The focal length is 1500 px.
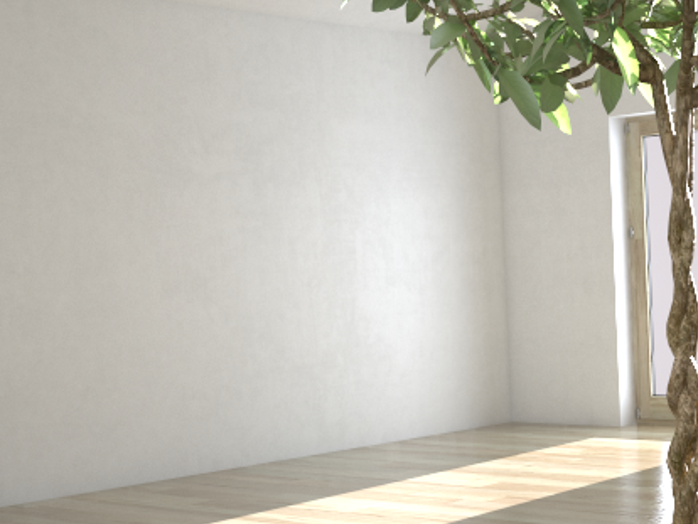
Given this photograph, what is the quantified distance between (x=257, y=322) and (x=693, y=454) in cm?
758

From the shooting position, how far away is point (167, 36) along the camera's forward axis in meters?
8.91

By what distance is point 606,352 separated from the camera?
1033 cm

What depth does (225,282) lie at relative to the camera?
9.13m

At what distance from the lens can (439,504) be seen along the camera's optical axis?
724cm

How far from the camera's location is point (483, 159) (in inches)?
427

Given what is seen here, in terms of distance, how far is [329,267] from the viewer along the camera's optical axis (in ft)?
31.9

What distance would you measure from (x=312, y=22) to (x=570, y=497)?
12.8 feet

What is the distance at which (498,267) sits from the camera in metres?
10.9

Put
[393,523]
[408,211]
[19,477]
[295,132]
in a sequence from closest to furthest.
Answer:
1. [393,523]
2. [19,477]
3. [295,132]
4. [408,211]

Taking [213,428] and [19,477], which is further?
[213,428]

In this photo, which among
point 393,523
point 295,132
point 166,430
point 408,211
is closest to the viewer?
point 393,523

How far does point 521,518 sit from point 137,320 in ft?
9.52

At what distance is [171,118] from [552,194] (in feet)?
9.99

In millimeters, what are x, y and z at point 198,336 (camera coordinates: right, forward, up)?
(-883, 8969, -443)

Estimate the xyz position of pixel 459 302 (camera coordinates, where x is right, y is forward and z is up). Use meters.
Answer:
(0.79, 10.60, -0.29)

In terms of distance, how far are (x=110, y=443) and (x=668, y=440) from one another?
344 cm

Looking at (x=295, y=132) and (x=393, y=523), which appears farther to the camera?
(x=295, y=132)

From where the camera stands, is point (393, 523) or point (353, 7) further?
point (353, 7)

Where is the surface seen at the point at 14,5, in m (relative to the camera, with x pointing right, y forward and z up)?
(-1.75, 8.22, 1.34)

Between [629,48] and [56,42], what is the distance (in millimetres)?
7059

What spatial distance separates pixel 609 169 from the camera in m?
10.3

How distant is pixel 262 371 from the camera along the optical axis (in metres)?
9.30
